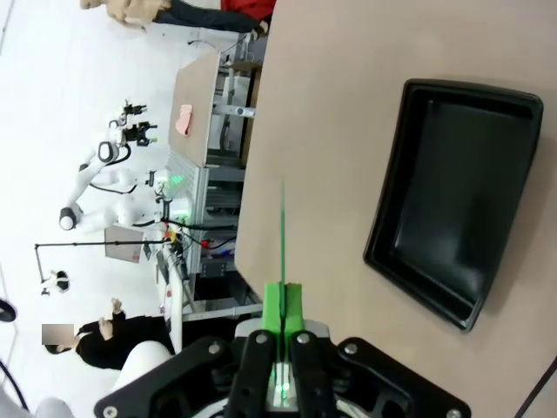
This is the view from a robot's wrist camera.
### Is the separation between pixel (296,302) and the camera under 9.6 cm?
Nope.

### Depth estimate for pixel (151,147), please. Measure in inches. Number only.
110.3

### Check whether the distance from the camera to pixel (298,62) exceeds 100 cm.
Nope.

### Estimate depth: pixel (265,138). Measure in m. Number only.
0.573

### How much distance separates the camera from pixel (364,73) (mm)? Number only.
346

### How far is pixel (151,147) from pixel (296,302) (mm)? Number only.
3022

